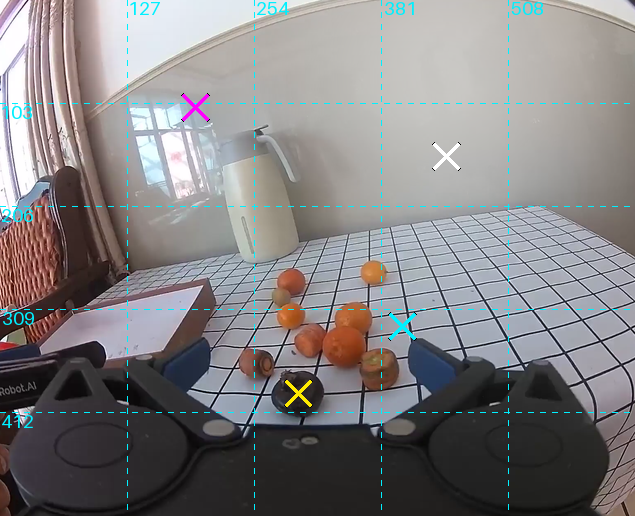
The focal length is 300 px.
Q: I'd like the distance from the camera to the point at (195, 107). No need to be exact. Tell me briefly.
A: 0.68 m from the camera.
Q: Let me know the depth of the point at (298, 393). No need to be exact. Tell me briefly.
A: It's 0.22 m away.
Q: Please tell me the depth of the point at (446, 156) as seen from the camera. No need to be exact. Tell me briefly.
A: About 0.62 m.
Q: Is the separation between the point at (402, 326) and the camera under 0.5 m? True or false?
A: true
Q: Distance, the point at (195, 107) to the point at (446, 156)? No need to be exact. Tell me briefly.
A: That's roughly 0.62 m.
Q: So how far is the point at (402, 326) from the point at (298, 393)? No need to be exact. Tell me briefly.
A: Close to 0.15 m.
